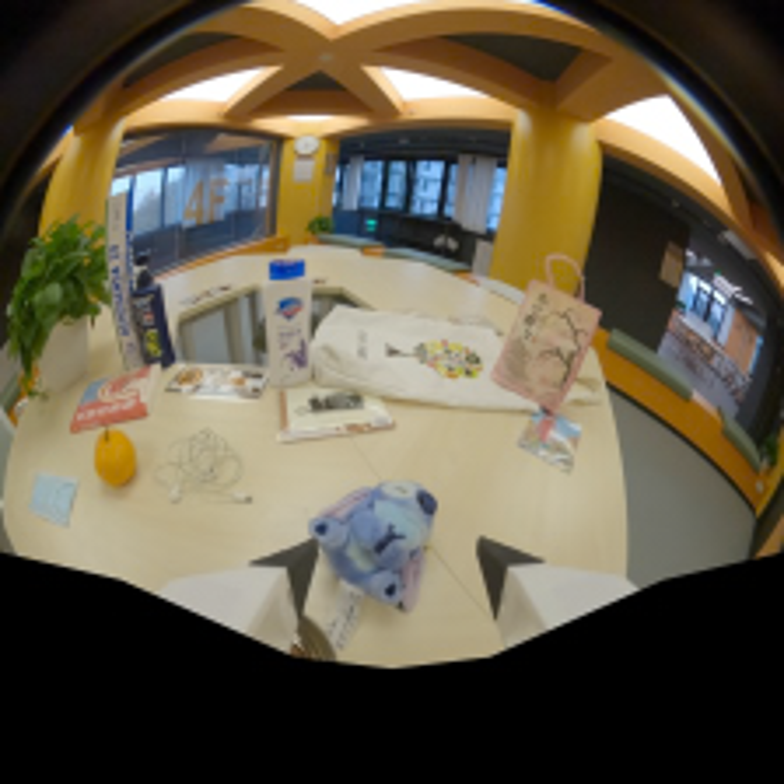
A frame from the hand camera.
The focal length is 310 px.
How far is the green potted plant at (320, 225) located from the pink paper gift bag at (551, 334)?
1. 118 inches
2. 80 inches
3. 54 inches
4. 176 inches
4
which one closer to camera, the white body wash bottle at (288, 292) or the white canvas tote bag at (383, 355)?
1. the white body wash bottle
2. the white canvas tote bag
1
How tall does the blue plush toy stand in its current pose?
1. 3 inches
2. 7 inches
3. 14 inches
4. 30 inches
1
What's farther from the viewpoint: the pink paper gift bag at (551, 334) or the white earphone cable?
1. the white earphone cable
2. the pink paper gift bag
2
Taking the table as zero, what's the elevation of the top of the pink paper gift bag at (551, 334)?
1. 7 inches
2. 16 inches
1
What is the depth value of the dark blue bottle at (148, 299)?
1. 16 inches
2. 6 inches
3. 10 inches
1
